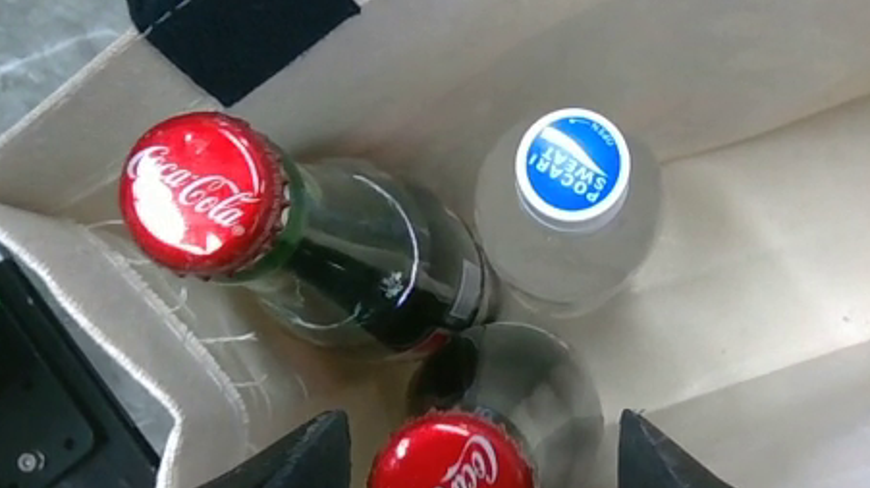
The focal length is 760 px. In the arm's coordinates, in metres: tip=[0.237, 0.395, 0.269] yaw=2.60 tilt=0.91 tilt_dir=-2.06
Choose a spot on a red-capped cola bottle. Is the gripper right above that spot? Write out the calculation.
Red-capped cola bottle: pixel (348, 251)
Spot straight below the gripper: (479, 428)
Gap right in the picture ≈ -0.034 m
Gap up in the picture ≈ 0.039 m
Picture right, in the arm's axes = (cos(yaw), sin(yaw)) = (cos(2.60), sin(2.60)) = (-0.857, 0.516)
Picture up, in the arm's axes = (-sin(yaw), cos(yaw)) = (-0.516, -0.857)
Move = gap right * picture right + gap up * picture up = -0.034 * (-0.857, 0.516) + 0.039 * (-0.516, -0.857) = (0.009, -0.051) m
New position = tip + move = (0.237, 0.395) + (0.009, -0.051) = (0.246, 0.344) m
Distance to move = sqrt(0.009^2 + (-0.051)^2) = 0.052 m
Lined up (within 0.02 m)? 0.052 >= 0.02, so no
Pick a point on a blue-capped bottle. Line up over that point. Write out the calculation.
Blue-capped bottle: pixel (566, 193)
Spot straight below the gripper: (479, 428)
Gap right in the picture ≈ 0.017 m
Gap up in the picture ≈ 0.057 m
Picture right, in the arm's axes = (cos(yaw), sin(yaw)) = (cos(2.60), sin(2.60)) = (-0.857, 0.516)
Picture up, in the arm's axes = (-sin(yaw), cos(yaw)) = (-0.516, -0.857)
Move = gap right * picture right + gap up * picture up = 0.017 * (-0.857, 0.516) + 0.057 * (-0.516, -0.857) = (-0.044, -0.040) m
New position = tip + move = (0.237, 0.395) + (-0.044, -0.040) = (0.193, 0.355) m
Distance to move = sqrt((-0.044)^2 + (-0.040)^2) = 0.059 m
Lined up already (within 0.02 m)? 0.059 >= 0.02, so no
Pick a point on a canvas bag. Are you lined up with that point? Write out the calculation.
Canvas bag: pixel (859, 68)
Spot straight below the gripper: (479, 428)
Gap right in the picture ≈ 0.140 m
Gap up in the picture ≈ 0.137 m
Picture right, in the arm's axes = (cos(yaw), sin(yaw)) = (cos(2.60), sin(2.60)) = (-0.857, 0.516)
Picture up, in the arm's axes = (-sin(yaw), cos(yaw)) = (-0.516, -0.857)
Move = gap right * picture right + gap up * picture up = 0.140 * (-0.857, 0.516) + 0.137 * (-0.516, -0.857) = (-0.191, -0.045) m
New position = tip + move = (0.237, 0.395) + (-0.191, -0.045) = (0.046, 0.350) m
Distance to move = sqrt((-0.191)^2 + (-0.045)^2) = 0.196 m
Lined up (within 0.02 m)? 0.196 >= 0.02, so no
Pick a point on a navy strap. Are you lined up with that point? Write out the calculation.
Navy strap: pixel (236, 10)
Spot straight below the gripper: (479, 428)
Gap right in the picture ≈ -0.051 m
Gap up in the picture ≈ 0.086 m
Picture right, in the arm's axes = (cos(yaw), sin(yaw)) = (cos(2.60), sin(2.60)) = (-0.857, 0.516)
Picture up, in the arm's axes = (-sin(yaw), cos(yaw)) = (-0.516, -0.857)
Move = gap right * picture right + gap up * picture up = -0.051 * (-0.857, 0.516) + 0.086 * (-0.516, -0.857) = (-0.001, -0.100) m
New position = tip + move = (0.237, 0.395) + (-0.001, -0.100) = (0.236, 0.295) m
Distance to move = sqrt((-0.001)^2 + (-0.100)^2) = 0.100 m
Lined up (within 0.02 m)? 0.100 >= 0.02, so no
